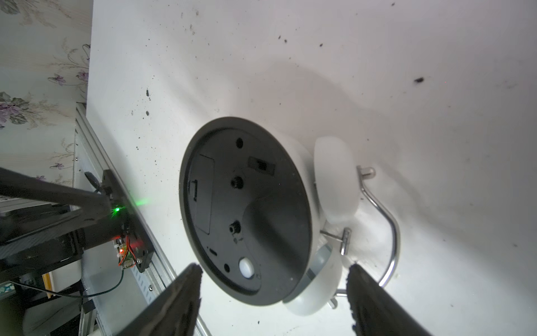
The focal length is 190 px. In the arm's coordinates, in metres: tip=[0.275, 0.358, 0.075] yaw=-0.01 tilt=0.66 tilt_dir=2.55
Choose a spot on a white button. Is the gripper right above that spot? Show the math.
White button: at (246, 267)
Where the gripper would land: (285, 259)
Offset right in the image ~ -0.029 m
Offset up in the image ~ -0.016 m
Image right, in the arm's axes = (cos(yaw), sin(yaw)) = (cos(-0.01), sin(-0.01)) = (1.000, -0.010)
Image up, in the arm's axes = (-sin(yaw), cos(yaw)) = (0.010, 1.000)
Move = offset right * image right + offset up * image up = -0.029 * (1.000, -0.010) + (-0.016) * (0.010, 1.000) = (-0.029, -0.016) m
Goal = tip + move = (0.275, 0.358) + (-0.029, -0.016) = (0.246, 0.342) m
Distance to move = sqrt((-0.029)**2 + (-0.016)**2) = 0.033 m
Lined up (within 0.02 m)? 0.033 >= 0.02, so no
